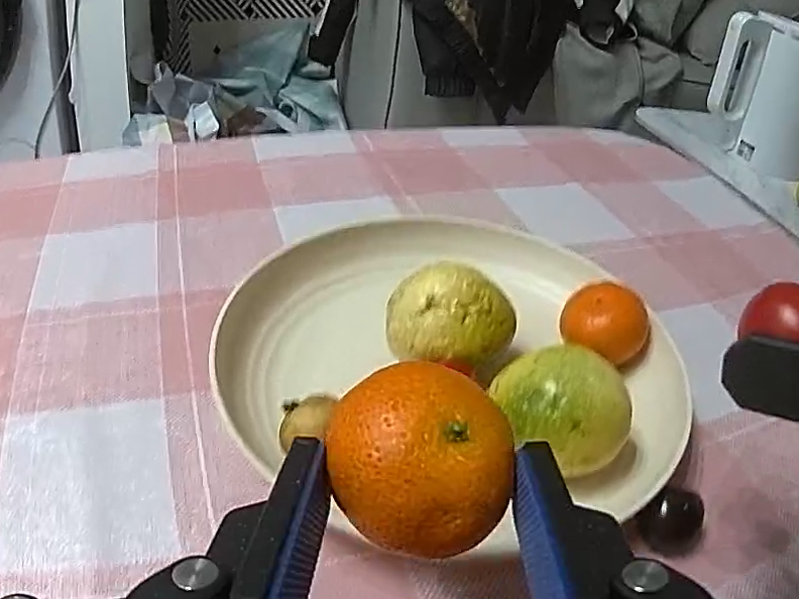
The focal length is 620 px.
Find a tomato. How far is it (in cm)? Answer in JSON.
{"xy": [792, 312], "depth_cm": 14.2}
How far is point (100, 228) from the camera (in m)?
0.35
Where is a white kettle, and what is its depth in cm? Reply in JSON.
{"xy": [776, 66], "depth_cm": 71.8}
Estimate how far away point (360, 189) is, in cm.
41.4
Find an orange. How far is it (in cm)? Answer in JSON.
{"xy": [417, 444], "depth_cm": 11.5}
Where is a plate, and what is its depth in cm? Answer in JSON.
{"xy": [299, 330], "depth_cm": 28.1}
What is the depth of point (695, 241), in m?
0.40
